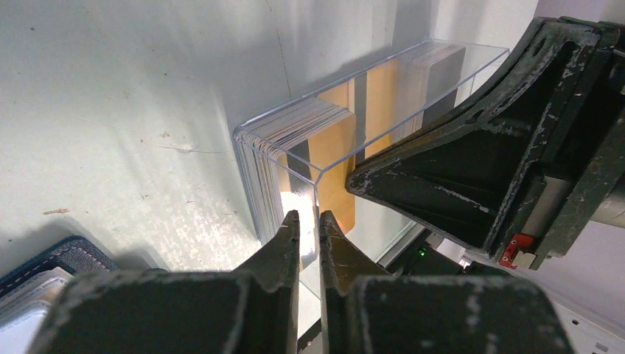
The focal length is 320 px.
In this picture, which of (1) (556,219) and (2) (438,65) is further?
(2) (438,65)

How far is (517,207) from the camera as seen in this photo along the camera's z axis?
5.16 inches

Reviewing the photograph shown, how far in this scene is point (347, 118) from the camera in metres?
0.164

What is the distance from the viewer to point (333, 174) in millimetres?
174

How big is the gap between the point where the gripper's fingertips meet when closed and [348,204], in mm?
54

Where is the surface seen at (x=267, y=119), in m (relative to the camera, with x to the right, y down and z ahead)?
(-0.024, -0.030, 0.165)

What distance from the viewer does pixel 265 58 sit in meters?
0.156

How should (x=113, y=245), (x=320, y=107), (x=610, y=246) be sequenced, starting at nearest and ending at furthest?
(x=113, y=245), (x=320, y=107), (x=610, y=246)

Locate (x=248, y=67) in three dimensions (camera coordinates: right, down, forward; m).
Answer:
(-0.032, -0.053, 0.152)

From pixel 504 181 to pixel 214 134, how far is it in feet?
0.441

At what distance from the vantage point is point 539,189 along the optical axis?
12.1cm

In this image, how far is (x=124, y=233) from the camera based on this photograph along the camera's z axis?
0.141 m

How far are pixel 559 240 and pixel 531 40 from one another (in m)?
0.082

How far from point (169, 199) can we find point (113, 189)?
0.025 m

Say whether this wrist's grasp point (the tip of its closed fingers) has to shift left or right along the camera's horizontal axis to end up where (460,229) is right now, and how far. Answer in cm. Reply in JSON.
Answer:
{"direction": "right", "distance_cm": 7.5}

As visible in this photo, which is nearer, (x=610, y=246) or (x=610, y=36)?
(x=610, y=36)

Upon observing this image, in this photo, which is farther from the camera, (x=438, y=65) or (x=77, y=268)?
(x=438, y=65)

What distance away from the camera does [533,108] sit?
0.118 m

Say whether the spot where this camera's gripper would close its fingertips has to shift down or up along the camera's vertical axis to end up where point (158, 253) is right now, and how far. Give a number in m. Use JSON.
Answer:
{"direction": "down", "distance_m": 0.019}

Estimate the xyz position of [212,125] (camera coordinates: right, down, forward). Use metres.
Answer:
(-0.049, -0.025, 0.151)

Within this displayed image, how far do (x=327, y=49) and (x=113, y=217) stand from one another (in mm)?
140

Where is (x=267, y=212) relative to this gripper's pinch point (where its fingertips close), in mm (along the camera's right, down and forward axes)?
(-24, 0, 25)

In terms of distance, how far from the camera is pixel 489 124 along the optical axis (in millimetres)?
128

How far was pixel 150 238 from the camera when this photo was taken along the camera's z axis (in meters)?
0.152

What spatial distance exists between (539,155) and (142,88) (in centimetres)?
15.4

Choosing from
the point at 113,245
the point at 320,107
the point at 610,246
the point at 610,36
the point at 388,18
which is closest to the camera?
the point at 610,36

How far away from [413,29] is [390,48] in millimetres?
30
